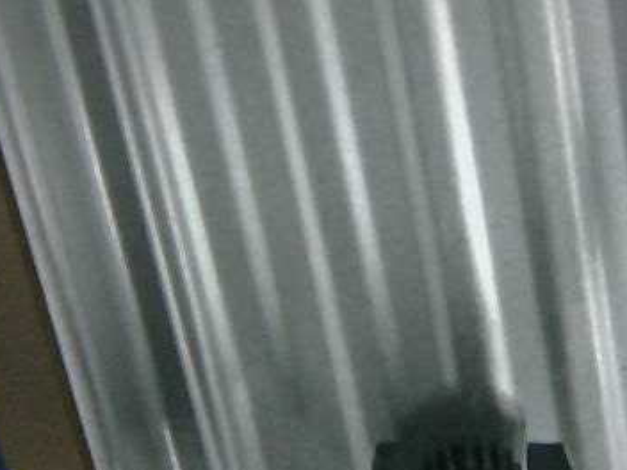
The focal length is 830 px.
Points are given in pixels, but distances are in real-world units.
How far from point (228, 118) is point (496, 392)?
0.234 ft

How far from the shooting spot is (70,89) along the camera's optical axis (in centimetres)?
14.6

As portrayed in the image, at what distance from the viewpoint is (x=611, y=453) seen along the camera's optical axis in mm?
157

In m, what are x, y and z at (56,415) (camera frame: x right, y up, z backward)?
(-0.049, -0.035, -0.167)

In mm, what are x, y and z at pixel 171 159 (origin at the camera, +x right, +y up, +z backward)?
(-25, 13, -150)

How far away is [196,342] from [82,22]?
6.1cm

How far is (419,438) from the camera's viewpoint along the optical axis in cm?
16.0

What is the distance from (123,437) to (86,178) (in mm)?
51

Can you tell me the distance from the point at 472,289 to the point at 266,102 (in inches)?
1.99

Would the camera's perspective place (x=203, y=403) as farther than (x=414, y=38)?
Yes

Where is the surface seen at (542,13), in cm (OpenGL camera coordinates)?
(3.9, 3.8, -13.8)

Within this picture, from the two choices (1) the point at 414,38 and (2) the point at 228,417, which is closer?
(1) the point at 414,38

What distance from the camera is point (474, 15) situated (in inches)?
5.47

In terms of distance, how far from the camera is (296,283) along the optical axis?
0.506ft

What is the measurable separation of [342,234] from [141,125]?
4.0cm

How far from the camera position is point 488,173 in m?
0.146

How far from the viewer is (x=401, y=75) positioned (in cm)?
14.3

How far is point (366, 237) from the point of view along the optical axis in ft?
0.495

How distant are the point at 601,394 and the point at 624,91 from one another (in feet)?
0.189

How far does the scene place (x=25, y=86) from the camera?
14.3cm
